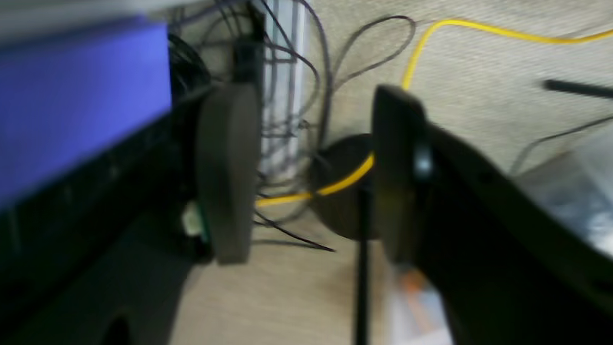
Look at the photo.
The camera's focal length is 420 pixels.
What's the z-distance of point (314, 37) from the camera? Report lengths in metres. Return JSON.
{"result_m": 0.672}
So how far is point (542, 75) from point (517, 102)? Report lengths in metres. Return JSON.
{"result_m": 0.056}
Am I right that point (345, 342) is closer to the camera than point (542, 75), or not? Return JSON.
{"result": false}
